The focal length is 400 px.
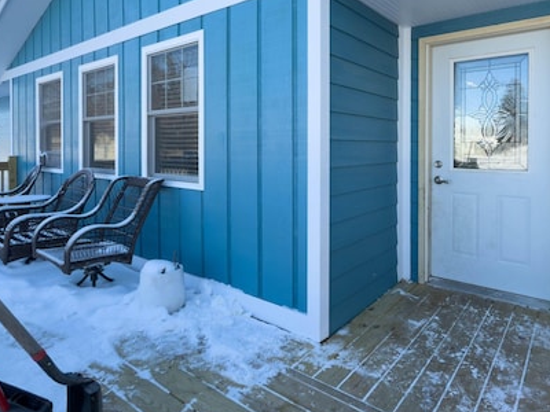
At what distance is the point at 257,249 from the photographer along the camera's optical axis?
2.98 meters

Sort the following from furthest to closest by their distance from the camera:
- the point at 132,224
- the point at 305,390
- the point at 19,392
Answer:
the point at 132,224, the point at 305,390, the point at 19,392

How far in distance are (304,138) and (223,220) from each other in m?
1.03

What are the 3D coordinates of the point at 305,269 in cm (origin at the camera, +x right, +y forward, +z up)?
(21, 267, -41)

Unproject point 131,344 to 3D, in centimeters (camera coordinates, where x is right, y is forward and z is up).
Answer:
(-85, 258, -83)

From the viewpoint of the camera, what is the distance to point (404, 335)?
2.58 metres

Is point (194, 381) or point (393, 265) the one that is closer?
point (194, 381)

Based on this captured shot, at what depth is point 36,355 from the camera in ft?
4.83

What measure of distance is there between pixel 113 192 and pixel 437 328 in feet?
11.1

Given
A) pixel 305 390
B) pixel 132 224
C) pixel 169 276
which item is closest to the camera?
pixel 305 390

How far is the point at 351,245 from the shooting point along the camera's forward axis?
286 cm

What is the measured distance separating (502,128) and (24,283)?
13.6 feet

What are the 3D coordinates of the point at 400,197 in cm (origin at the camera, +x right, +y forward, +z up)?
(112, 347, 8)

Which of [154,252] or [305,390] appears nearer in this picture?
[305,390]

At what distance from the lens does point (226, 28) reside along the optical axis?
307 cm

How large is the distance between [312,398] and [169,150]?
2635 mm

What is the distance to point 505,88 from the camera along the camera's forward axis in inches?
117

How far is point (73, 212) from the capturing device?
4253mm

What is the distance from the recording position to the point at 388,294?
10.8ft

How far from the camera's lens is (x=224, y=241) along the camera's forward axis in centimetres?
324

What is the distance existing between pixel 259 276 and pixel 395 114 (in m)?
1.77

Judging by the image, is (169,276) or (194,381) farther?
(169,276)

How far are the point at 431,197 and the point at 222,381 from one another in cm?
229
